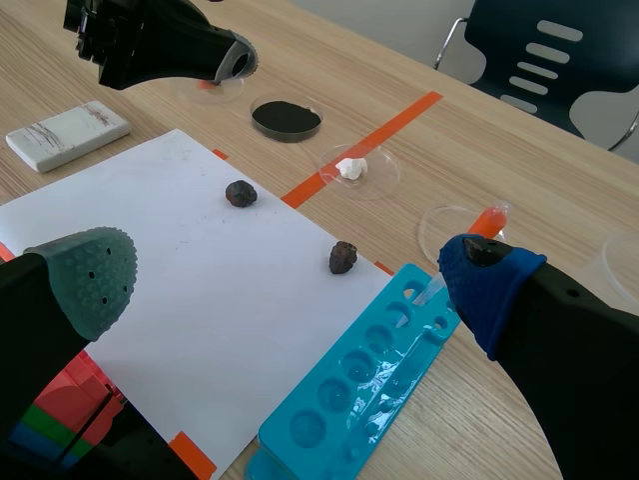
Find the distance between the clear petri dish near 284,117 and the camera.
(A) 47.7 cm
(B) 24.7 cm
A
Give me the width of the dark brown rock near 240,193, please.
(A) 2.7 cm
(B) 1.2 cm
A
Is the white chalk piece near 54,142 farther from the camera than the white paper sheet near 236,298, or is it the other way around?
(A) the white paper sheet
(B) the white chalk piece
B
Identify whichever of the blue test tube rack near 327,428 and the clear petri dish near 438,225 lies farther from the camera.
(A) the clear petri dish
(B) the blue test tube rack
A
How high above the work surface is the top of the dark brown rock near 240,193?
2.0 cm
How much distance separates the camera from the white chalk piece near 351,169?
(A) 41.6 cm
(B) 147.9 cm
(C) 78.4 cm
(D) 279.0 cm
A
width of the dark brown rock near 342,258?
2.2 cm
